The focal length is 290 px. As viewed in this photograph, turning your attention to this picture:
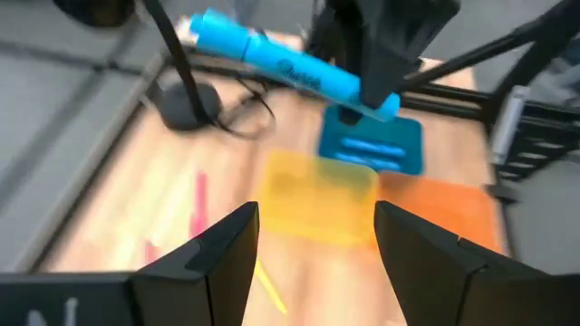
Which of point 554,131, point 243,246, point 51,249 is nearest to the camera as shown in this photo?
point 243,246

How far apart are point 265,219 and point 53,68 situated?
216.1cm

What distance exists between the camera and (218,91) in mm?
646

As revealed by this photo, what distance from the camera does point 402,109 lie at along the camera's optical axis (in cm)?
65.3

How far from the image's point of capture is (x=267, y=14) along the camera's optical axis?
225.7 cm

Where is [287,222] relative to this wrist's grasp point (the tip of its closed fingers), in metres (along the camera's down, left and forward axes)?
(0.077, 0.018, 0.391)

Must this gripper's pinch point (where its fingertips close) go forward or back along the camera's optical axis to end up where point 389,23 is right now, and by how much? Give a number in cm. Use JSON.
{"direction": "forward", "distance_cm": 5.6}

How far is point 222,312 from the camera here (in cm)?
6.7

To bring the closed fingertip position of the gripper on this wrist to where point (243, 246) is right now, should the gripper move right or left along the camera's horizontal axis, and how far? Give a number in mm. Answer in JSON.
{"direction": "left", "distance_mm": 24}

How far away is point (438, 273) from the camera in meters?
0.068

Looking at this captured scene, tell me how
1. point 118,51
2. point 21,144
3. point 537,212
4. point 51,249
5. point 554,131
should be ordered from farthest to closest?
point 118,51
point 21,144
point 537,212
point 554,131
point 51,249

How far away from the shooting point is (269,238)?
0.485 meters

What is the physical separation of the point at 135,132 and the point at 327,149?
15.18 inches

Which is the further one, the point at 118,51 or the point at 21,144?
the point at 118,51

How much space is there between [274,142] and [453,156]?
36.6cm

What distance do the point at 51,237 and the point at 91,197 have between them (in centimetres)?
8.3

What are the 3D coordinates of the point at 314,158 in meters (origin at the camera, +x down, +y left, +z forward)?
(-0.011, -0.038, 0.494)

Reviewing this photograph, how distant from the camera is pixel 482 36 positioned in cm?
215.6

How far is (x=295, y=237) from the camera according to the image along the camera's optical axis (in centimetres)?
48.8

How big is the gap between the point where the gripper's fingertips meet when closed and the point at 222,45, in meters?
0.097

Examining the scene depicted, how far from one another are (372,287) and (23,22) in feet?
9.559

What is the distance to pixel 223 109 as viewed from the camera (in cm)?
61.8

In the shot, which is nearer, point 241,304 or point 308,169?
point 241,304

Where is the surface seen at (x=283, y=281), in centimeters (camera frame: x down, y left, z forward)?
(17.8, 1.4, 45.1)

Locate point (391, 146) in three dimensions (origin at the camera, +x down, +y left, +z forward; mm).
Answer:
(-38, -193, 575)

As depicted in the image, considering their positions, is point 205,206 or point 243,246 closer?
point 243,246

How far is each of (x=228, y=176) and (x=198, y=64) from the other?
11.82 inches
